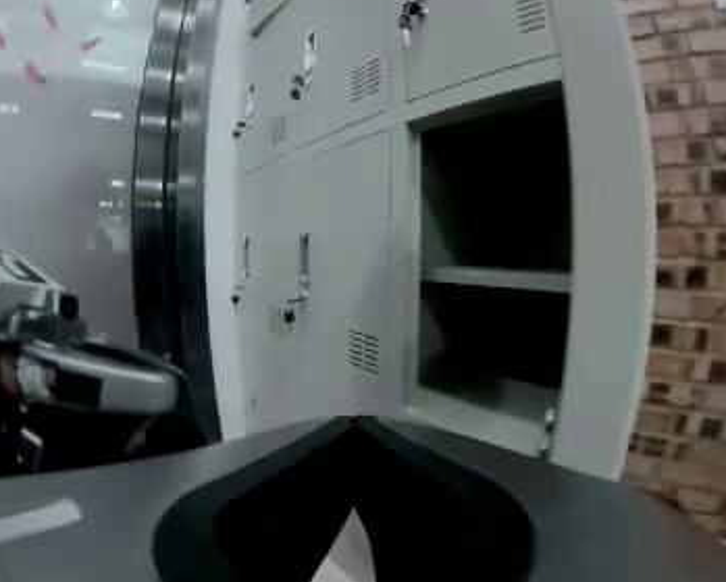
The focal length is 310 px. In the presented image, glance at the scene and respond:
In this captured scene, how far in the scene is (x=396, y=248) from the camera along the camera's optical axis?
435 mm

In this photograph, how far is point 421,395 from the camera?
0.48 meters

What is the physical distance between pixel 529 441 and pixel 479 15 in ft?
1.76

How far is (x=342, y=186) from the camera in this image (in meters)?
0.51

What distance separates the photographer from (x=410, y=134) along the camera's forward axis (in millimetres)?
406

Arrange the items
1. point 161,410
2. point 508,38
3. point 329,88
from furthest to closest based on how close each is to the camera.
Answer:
point 329,88 → point 508,38 → point 161,410

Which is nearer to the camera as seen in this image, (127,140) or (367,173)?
(367,173)

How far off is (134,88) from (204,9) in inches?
12.93

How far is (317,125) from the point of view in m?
0.55

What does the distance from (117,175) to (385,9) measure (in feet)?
2.81

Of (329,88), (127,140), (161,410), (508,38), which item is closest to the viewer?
(161,410)

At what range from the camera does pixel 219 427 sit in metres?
0.88

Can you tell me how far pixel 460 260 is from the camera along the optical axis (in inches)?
19.96

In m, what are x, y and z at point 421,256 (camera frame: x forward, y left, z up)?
(0.449, -0.085, 0.050)

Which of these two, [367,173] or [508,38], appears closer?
[508,38]

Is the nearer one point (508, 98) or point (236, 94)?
point (508, 98)

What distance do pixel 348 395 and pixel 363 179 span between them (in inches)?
14.44

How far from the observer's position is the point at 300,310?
63.3 centimetres

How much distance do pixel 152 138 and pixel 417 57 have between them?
81.0 cm

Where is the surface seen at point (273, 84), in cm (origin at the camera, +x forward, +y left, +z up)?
(66.9, 22.1, 50.9)

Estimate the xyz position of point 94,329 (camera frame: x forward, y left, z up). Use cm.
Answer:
(77.2, 80.2, -12.3)

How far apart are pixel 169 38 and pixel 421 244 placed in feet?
3.40

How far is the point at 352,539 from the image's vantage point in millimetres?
572
